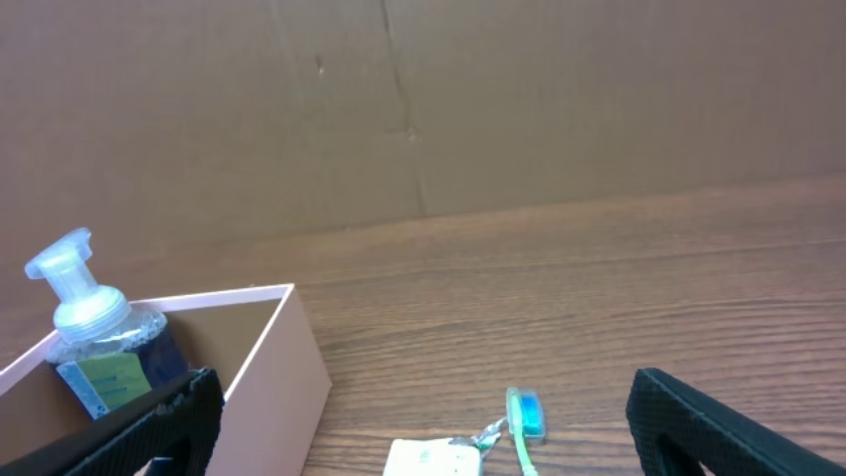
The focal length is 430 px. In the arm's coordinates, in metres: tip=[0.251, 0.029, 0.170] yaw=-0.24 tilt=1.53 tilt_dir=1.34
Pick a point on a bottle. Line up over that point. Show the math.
Bottle: at (115, 356)
Going straight down, the gripper lands: below the image
Gap right in the image ≈ -0.233 m
Gap up in the image ≈ 0.157 m
Image right, in the arm's axes = (cos(yaw), sin(yaw)) = (cos(-0.24), sin(-0.24)) = (0.971, -0.238)
Image up, in the arm's axes = (-sin(yaw), cos(yaw)) = (0.238, 0.971)
Move = gap right × image right + gap up × image up = -0.233 × (0.971, -0.238) + 0.157 × (0.238, 0.971) = (-0.189, 0.208) m
Goal = tip + move = (0.251, 0.029) + (-0.189, 0.208) = (0.062, 0.237) m
Distance to move = √((-0.189)² + 0.208²) = 0.281 m
Lined up before the move (within 0.02 m)? 0.281 ≥ 0.02, so no
